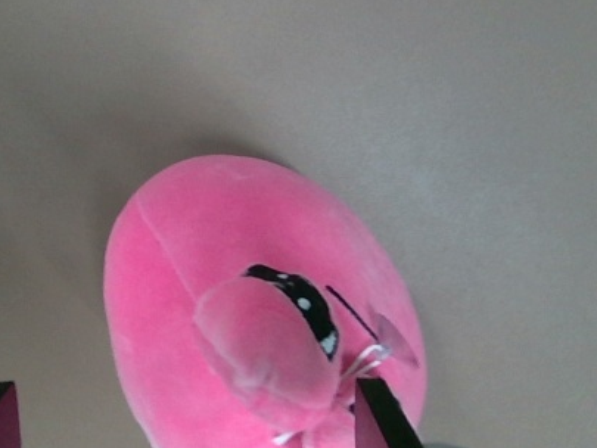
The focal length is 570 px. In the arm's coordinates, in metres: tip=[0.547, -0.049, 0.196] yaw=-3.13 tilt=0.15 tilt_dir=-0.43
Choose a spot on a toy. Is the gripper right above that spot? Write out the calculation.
Toy: at (255, 298)
Spot straight below the gripper: (248, 260)
Gap right in the image ≈ 0.018 m
Gap up in the image ≈ 0.022 m, after correcting for the viewing angle (in raw pixels, the point is below the landing spot)
Image right, in the arm's axes = (cos(yaw), sin(yaw)) = (cos(-3.13), sin(-3.13)) = (-1.000, -0.012)
Image up, in the arm's axes = (-sin(yaw), cos(yaw)) = (0.012, -1.000)
Move = gap right × image right + gap up × image up = 0.018 × (-1.000, -0.012) + 0.022 × (0.012, -1.000) = (-0.018, -0.022) m
Goal = tip + move = (0.547, -0.049) + (-0.018, -0.022) = (0.529, -0.071) m
Distance to move = √((-0.018)² + (-0.022)²) = 0.028 m
Lined up (within 0.02 m)? 0.028 ≥ 0.02, so no
